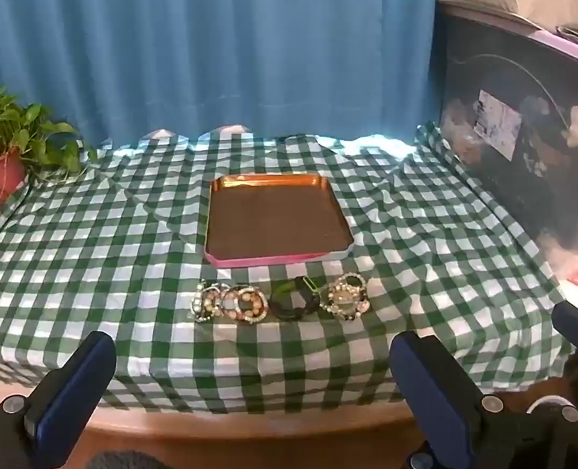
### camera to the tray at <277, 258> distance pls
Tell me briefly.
I'd say 52.1 cm.

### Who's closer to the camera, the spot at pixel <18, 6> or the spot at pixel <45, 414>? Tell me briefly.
The closer one is the spot at pixel <45, 414>.

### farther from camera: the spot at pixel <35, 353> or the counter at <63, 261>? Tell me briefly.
the counter at <63, 261>

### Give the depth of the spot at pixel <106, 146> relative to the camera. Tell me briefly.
79.8 cm.

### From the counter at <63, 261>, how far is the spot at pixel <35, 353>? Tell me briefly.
About 19.6 cm.

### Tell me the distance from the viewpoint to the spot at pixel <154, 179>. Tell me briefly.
About 70.3 cm.

